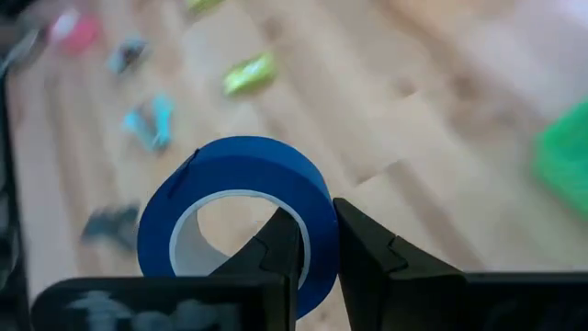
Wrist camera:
From the viewpoint of this photo, the blue tape roll at [311, 228] is 88 millimetres away.
The range from the camera to the spot at pixel [535, 139] is 225 millimetres.
Seen from the camera, the spot at pixel [39, 51] lies at a depth of 456 millimetres.
The distance between the lens and the spot at pixel [26, 198] is 372 millimetres.
